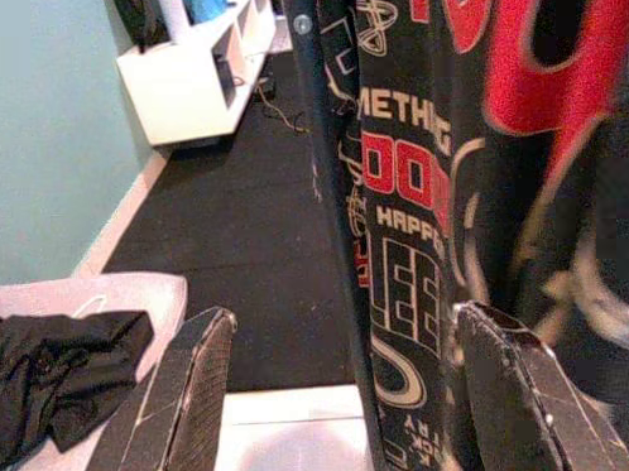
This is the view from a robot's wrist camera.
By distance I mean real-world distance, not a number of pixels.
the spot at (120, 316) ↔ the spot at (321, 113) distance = 633 mm
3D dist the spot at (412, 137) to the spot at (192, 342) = 203 mm
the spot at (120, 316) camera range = 821 mm
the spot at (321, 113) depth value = 315 mm
